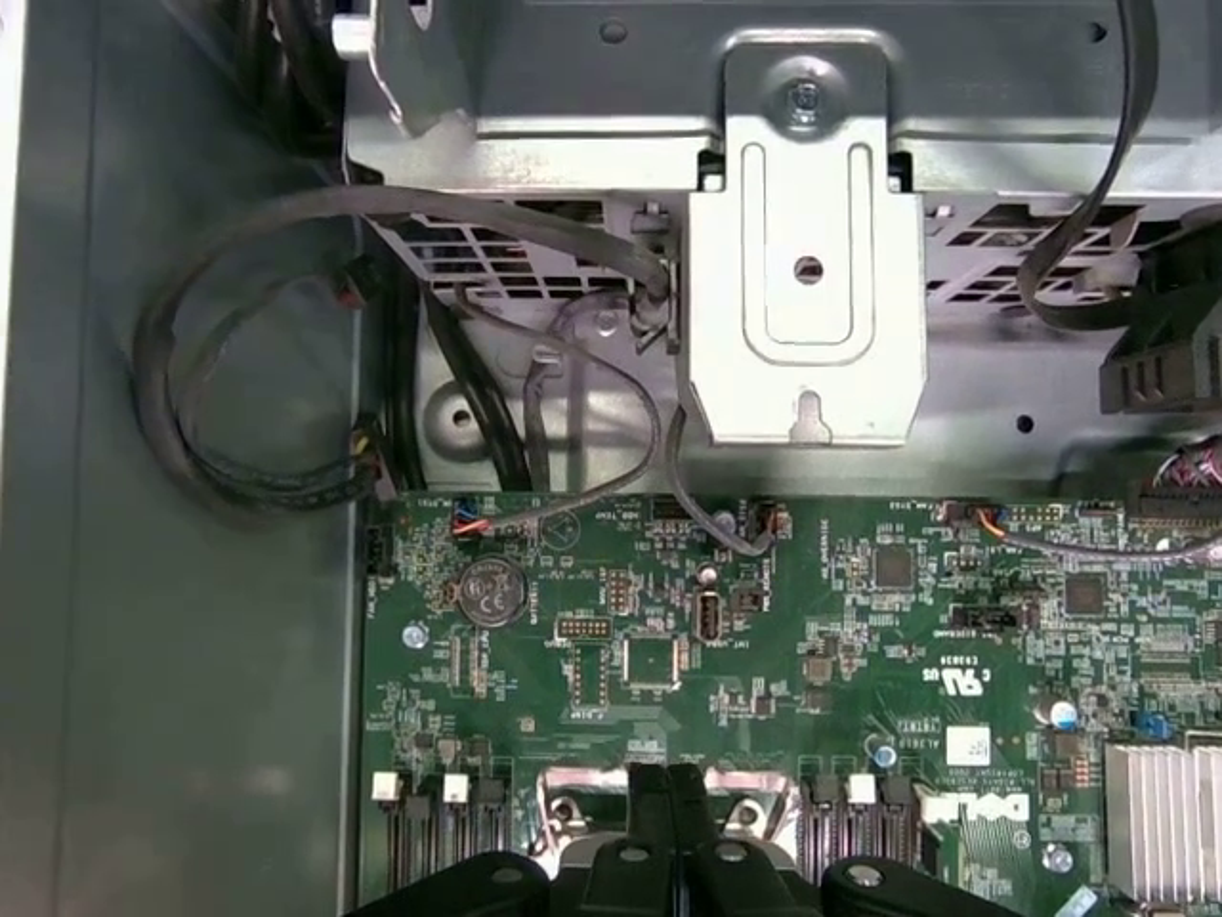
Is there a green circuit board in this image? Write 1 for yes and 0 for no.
1
